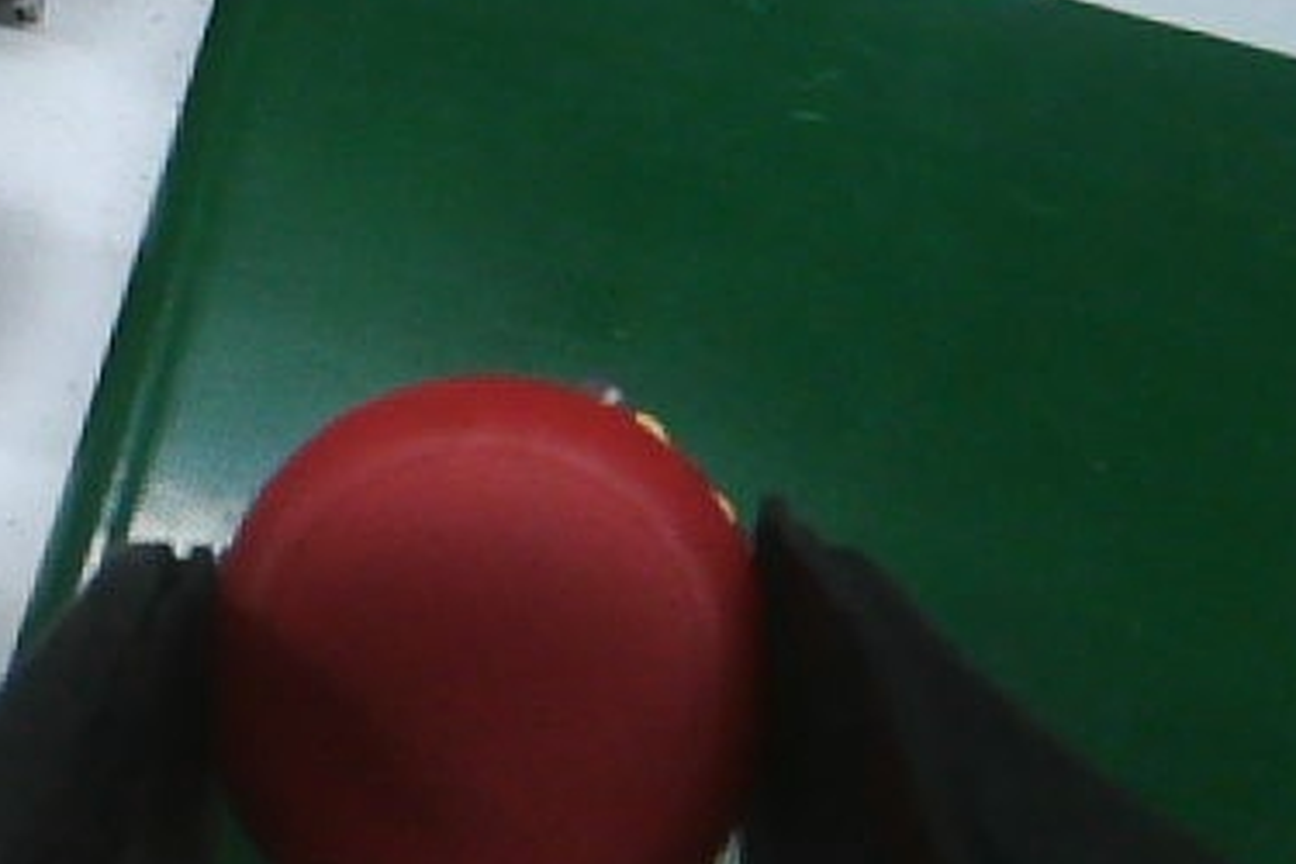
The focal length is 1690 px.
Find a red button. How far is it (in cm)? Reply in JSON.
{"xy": [489, 630], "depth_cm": 11.4}
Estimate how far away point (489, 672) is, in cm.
11.4
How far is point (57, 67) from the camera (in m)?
0.296
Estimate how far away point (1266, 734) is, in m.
0.222
